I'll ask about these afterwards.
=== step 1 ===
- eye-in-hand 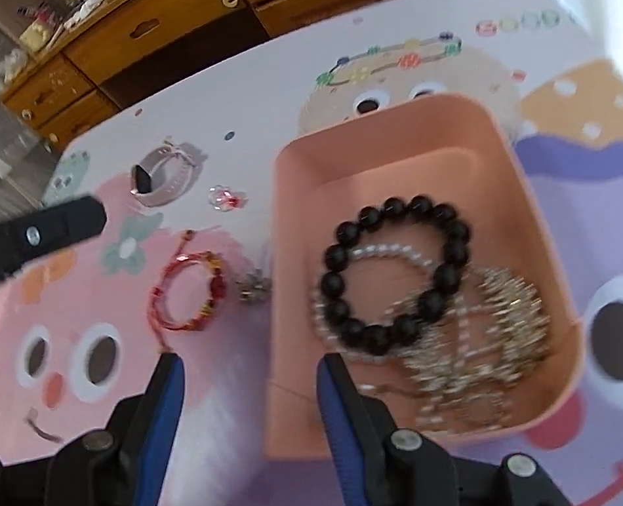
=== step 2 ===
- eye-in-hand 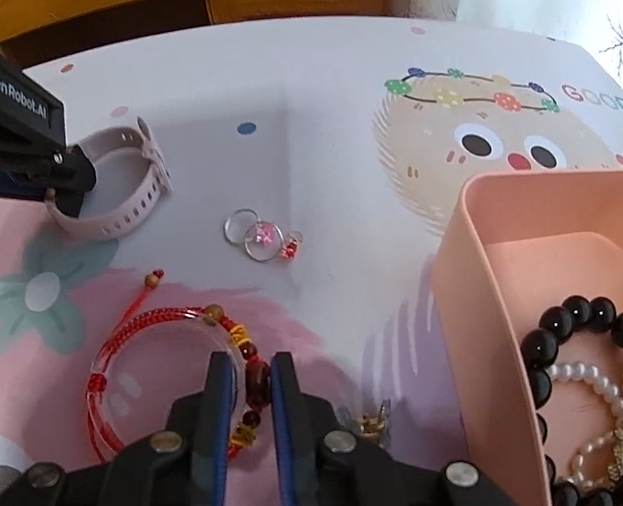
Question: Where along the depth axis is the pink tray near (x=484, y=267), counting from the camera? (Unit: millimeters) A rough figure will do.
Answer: about 111 mm

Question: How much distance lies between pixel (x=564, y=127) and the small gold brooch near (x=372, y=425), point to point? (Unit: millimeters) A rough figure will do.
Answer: about 229 mm

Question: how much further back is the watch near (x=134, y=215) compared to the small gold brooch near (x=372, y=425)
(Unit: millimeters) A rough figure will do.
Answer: about 45 mm

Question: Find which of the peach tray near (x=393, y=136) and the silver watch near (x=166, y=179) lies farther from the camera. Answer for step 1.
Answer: the silver watch

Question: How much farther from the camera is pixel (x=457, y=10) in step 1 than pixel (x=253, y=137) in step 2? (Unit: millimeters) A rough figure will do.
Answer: 102 mm

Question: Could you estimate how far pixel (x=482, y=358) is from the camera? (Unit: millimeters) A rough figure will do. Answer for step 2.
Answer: about 116 mm

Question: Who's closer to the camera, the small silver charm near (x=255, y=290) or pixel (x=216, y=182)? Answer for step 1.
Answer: the small silver charm near (x=255, y=290)

